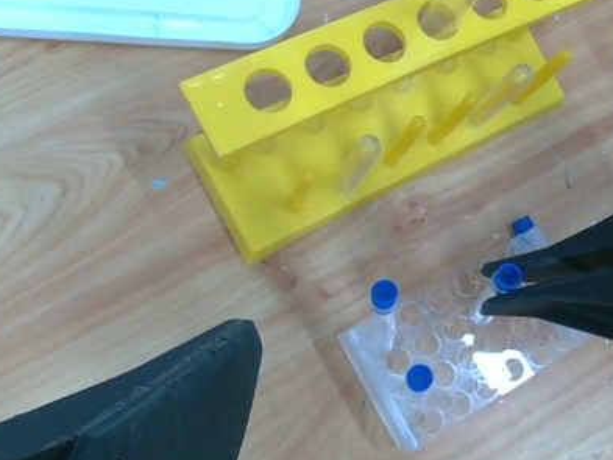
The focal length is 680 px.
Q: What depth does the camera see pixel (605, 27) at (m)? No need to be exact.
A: It's about 0.46m away.
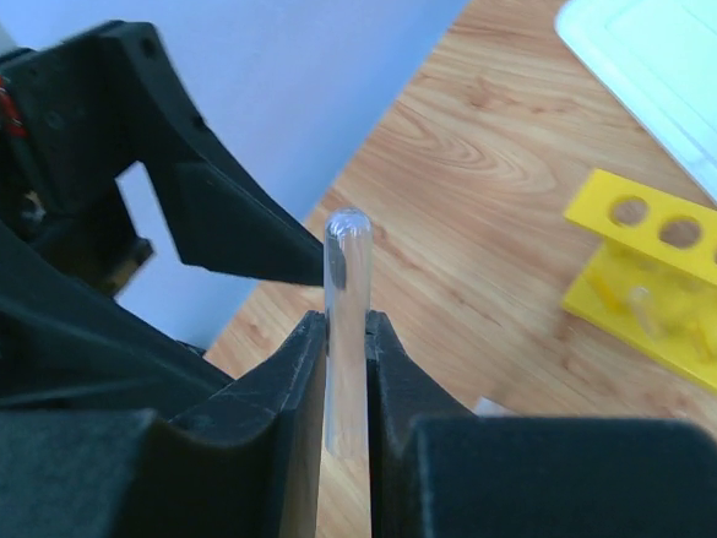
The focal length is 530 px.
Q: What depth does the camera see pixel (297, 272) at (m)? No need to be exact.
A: It's about 0.21m away.
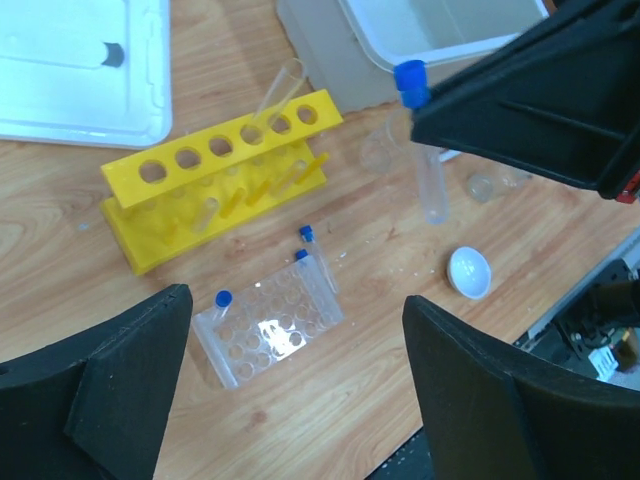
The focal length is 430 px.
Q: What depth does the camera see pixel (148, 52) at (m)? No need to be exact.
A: It's about 0.45m away.
